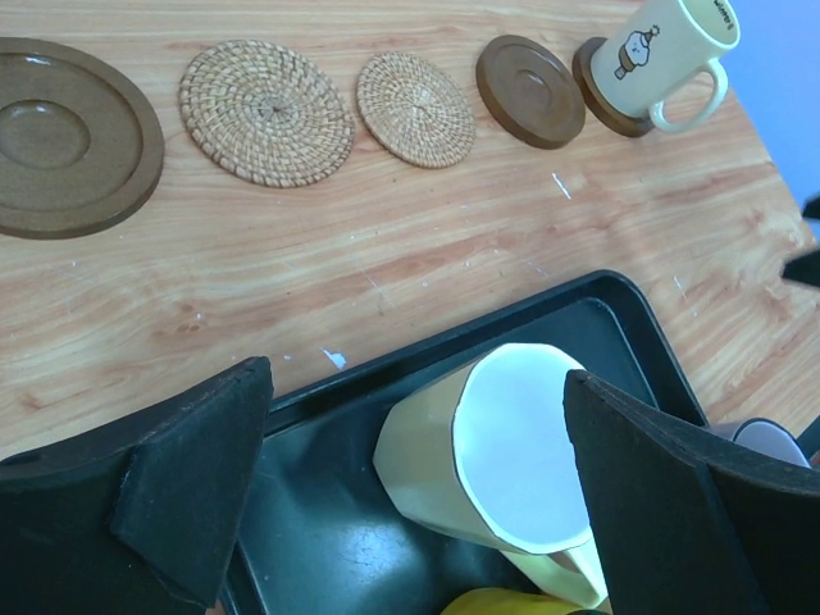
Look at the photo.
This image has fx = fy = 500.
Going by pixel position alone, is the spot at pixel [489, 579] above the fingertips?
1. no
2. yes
1

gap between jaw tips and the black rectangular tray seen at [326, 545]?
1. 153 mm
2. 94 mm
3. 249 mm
1

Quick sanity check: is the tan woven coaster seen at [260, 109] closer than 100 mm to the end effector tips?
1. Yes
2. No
2

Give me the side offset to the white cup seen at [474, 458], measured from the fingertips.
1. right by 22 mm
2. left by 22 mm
1

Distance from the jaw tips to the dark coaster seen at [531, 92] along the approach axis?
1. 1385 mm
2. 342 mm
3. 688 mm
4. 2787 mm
2

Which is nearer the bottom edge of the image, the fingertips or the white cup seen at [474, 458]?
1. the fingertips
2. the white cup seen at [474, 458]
2

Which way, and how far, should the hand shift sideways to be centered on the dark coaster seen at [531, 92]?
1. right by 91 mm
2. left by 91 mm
1

